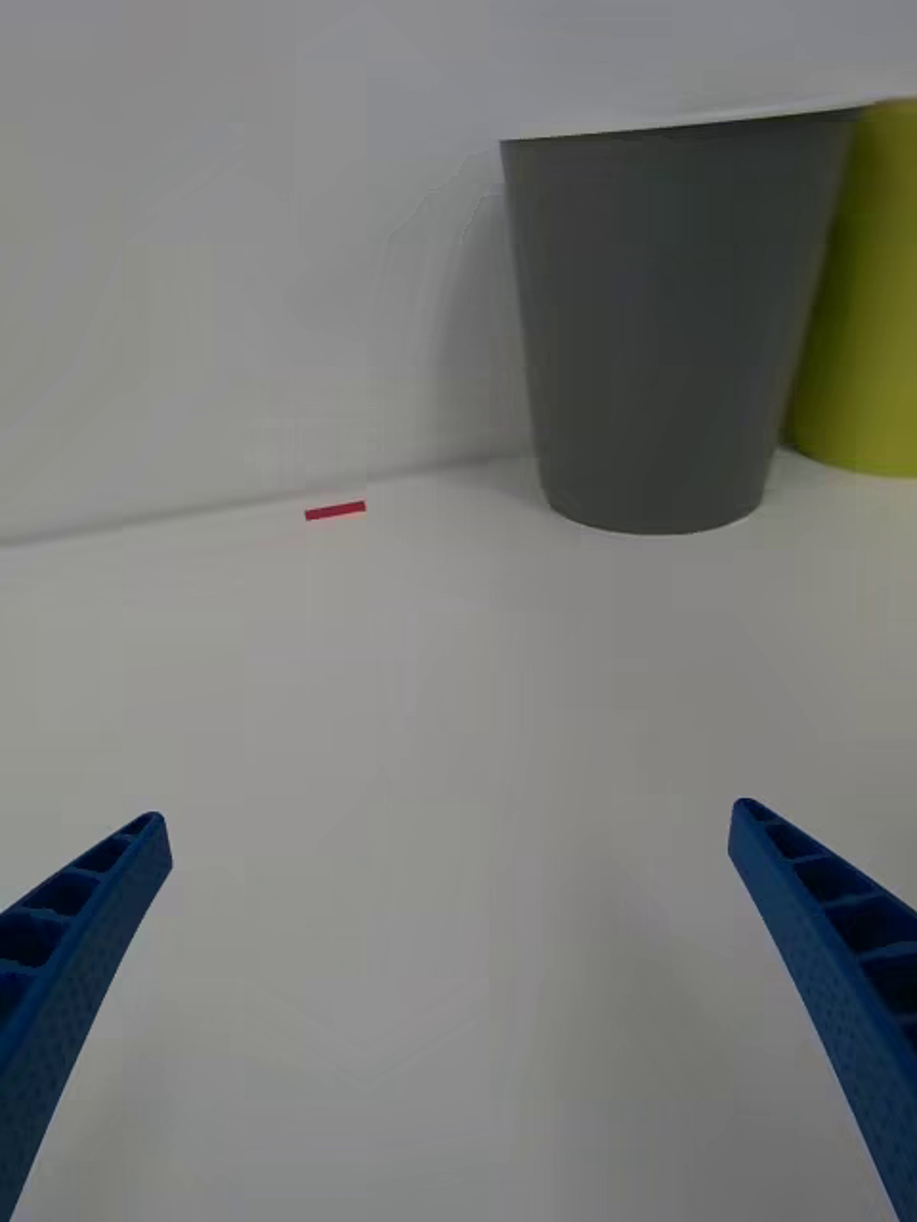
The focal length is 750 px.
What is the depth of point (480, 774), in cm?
31.4
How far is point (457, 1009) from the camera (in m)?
0.229
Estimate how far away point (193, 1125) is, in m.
0.207
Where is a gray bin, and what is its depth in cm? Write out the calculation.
Pixel: (663, 316)
Edges: (679, 129), (715, 526)
Apparent span = √((715 - 679)² + (526 - 129)²) = 399 px
Real span ≈ 22.4 cm
Depth = focal length × real span / apparent span = 750 × 22.4 / 399 = 42.1 cm
